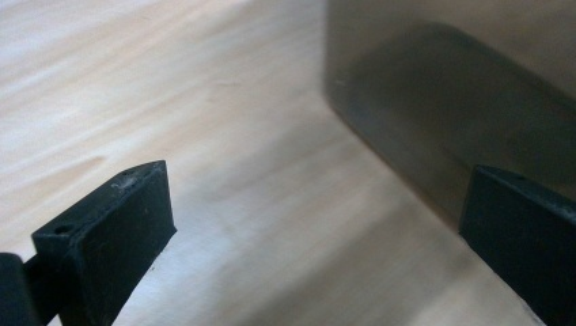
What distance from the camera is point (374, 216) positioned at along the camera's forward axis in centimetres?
14.1

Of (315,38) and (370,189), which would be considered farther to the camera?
(315,38)

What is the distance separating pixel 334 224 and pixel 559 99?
16.5 cm

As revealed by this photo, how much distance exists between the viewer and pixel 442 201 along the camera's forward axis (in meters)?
0.146

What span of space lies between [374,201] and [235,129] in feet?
0.272

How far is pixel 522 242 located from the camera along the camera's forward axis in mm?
70

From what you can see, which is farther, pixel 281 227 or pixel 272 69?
pixel 272 69

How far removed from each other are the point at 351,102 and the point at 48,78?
0.609ft

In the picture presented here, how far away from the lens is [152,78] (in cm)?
18.1

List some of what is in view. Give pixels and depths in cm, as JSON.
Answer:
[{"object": "wall", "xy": [435, 122], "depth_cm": 16.9}]

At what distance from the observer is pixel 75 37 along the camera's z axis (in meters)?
0.198

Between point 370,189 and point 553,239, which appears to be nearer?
point 553,239

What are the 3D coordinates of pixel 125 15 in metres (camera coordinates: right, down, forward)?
(-0.117, -0.106, 0.210)

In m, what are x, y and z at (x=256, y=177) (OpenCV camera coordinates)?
(-0.016, 0.007, 0.150)

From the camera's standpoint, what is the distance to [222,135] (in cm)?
16.2

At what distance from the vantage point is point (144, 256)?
0.074 meters

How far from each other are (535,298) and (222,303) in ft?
0.341

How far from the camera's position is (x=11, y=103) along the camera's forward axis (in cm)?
16.9
